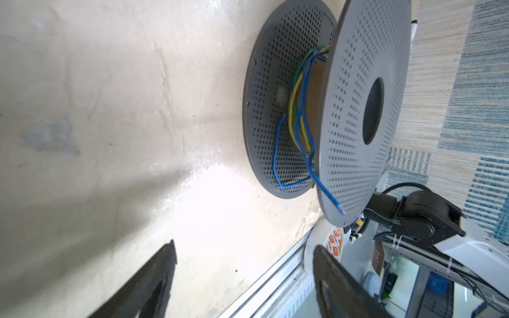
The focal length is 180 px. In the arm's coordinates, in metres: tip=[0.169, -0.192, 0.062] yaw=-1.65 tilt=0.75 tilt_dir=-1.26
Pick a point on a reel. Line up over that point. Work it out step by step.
Reel: at (358, 110)
Where the gripper would land: (195, 214)
Gap right in the image ≈ 0.097 m
Gap up in the image ≈ 0.072 m
Image right, in the arm's axes = (cos(yaw), sin(yaw)) = (cos(-1.65), sin(-1.65)) = (-0.079, -0.997)
Image up, in the arm's axes = (-sin(yaw), cos(yaw)) = (0.997, -0.079)
Move = gap right × image right + gap up × image up = 0.097 × (-0.079, -0.997) + 0.072 × (0.997, -0.079) = (0.064, -0.102) m
Target = tip + move = (0.169, -0.192) + (0.064, -0.102) = (0.233, -0.294) m
Length of the move = √(0.064² + (-0.102)²) = 0.120 m
Already lined up (within 0.02 m)? 0.120 ≥ 0.02, so no
